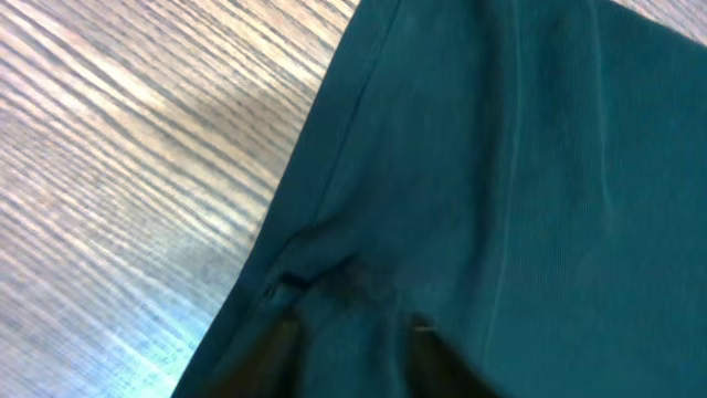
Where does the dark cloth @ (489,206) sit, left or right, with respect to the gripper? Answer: right
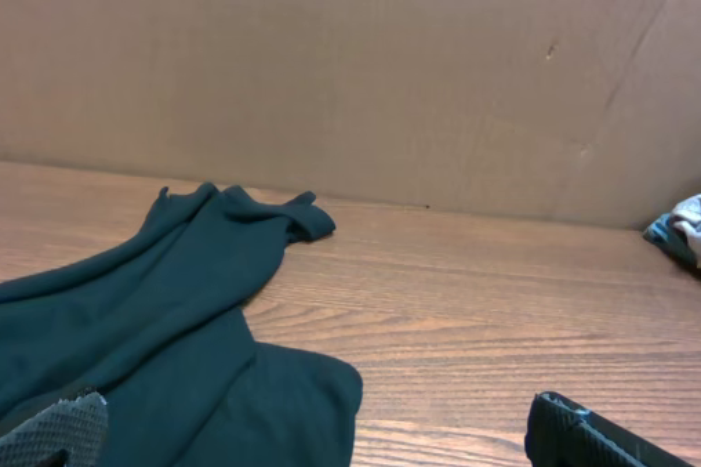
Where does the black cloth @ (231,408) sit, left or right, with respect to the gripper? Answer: left
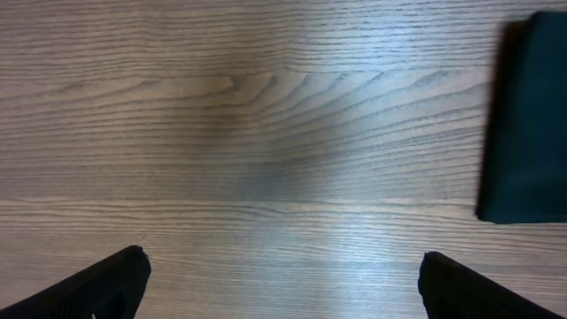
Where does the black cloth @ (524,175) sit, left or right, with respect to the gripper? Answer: right
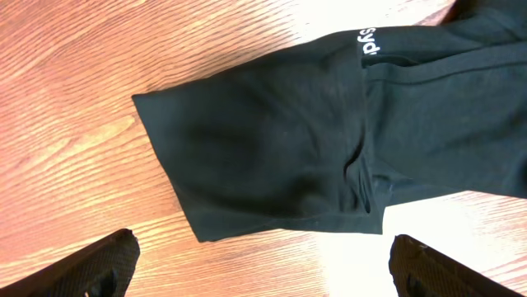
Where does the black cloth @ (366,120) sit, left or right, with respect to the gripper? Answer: right
